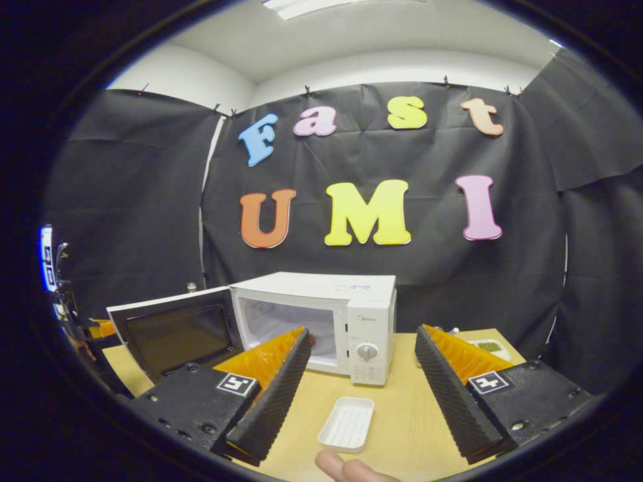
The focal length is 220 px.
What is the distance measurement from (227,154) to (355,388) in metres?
1.396

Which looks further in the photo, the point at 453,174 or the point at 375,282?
the point at 453,174

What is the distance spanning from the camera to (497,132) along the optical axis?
616 millimetres

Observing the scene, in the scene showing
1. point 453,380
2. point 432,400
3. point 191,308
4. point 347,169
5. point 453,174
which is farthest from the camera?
point 347,169

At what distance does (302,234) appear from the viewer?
95.6 cm

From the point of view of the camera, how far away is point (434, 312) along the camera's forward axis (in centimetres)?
72.7

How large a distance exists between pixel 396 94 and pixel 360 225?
2.735 ft

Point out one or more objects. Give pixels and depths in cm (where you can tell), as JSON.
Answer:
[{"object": "microwave", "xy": [337, 315], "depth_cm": 43.1}, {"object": "table", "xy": [398, 414]}, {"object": "white tray", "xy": [345, 424]}, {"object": "dish", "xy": [489, 347], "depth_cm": 41.2}]

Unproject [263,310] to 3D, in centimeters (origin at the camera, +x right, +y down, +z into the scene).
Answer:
(-20.6, 26.6, 68.8)

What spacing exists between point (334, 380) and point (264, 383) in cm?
47.9

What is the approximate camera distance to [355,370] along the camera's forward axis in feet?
1.279

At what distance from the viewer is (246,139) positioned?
3.634 ft

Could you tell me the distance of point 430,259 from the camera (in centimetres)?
74.5

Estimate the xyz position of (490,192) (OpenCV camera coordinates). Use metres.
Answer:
(0.665, -0.231, 0.643)

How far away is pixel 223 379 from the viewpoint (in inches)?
2.66

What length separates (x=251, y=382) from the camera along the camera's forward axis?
0.224ft

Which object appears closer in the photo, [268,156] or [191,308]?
[191,308]

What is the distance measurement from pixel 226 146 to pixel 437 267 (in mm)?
1383
